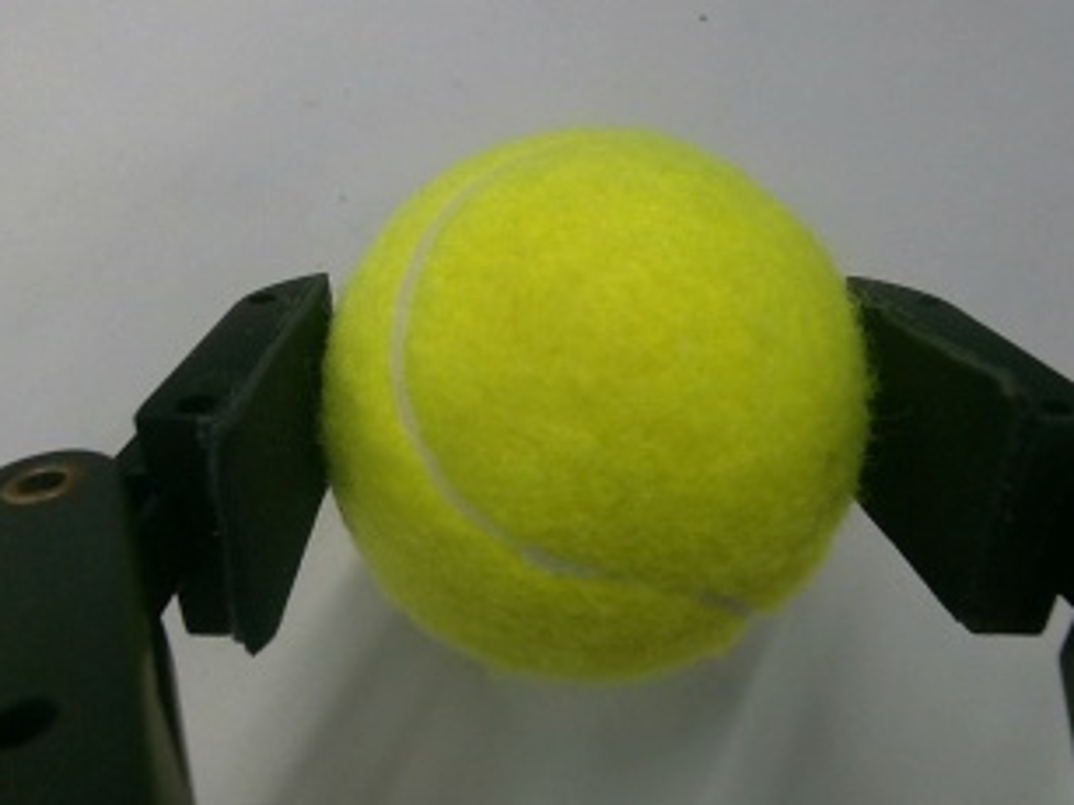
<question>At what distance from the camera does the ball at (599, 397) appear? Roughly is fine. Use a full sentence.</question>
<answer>The camera sees the ball at (599, 397) at a depth of 8 centimetres.</answer>
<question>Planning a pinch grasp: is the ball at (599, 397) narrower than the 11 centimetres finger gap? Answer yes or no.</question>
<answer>yes</answer>
